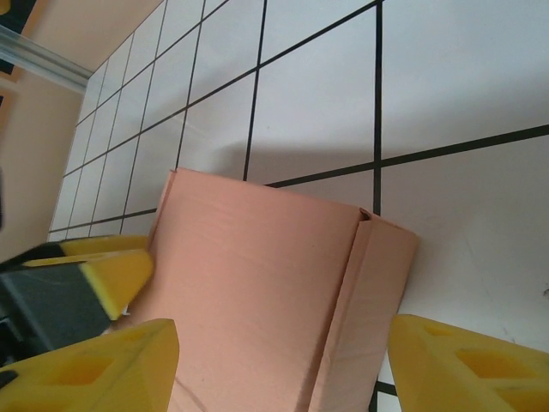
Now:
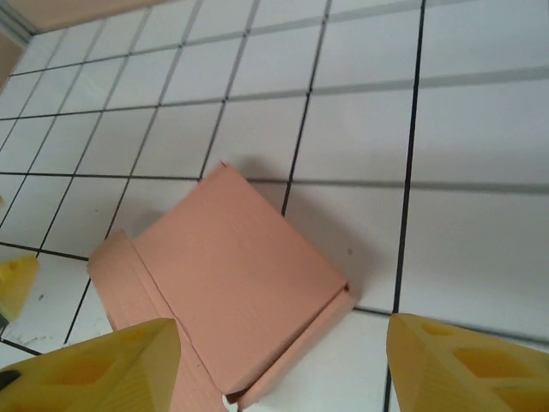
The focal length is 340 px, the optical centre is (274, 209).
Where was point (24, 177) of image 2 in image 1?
[89, 227]
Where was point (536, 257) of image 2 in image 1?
out of view
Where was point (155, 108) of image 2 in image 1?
[185, 111]
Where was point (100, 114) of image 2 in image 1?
[138, 138]
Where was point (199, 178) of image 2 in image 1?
hidden
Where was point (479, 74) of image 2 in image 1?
out of view
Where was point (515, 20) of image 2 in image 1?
out of view
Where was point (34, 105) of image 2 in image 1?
[92, 148]
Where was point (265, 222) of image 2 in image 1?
[335, 267]
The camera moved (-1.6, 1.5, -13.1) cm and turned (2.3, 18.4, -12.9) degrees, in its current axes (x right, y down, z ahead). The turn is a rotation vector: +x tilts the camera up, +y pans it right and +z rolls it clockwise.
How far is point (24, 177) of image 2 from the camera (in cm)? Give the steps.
Match in image 1: (89, 227)
Lens distortion: small
With the camera's turn undone = (89, 227) rotated by (-2.3, -18.4, 12.9) degrees = (-90, 179)
Shift in x = -90 − 24 = -114 px
Pixels from centre = -90 − 274 = -364 px
Depth = (focal length × move right − pixels from centre × move ahead) ÷ shift = (340 × (-1.6) − (-364) × (-13.1)) ÷ (-114) = (-544 − 4768.4) ÷ (-114) = -5312.4 ÷ (-114) = 46.6 cm
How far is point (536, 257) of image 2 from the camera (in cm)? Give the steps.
Match in image 1: out of view, so can't triangulate
Depth by eye ≈ 21.6 cm
